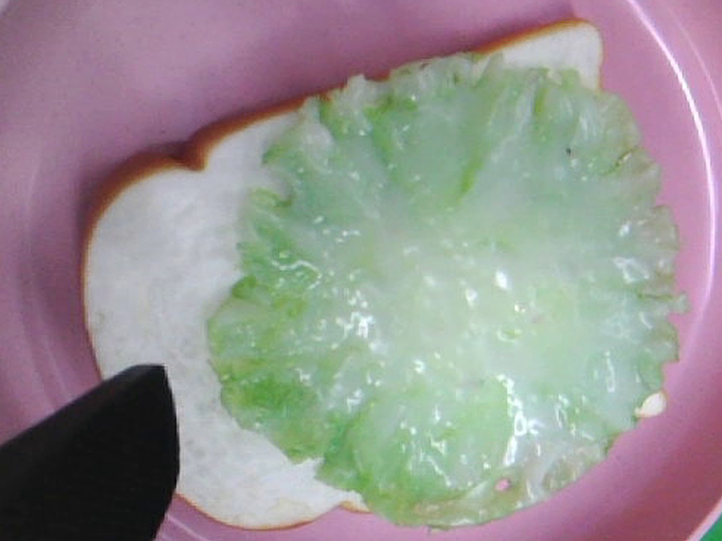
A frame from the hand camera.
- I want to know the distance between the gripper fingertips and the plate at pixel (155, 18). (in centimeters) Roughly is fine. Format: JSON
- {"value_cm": 11}
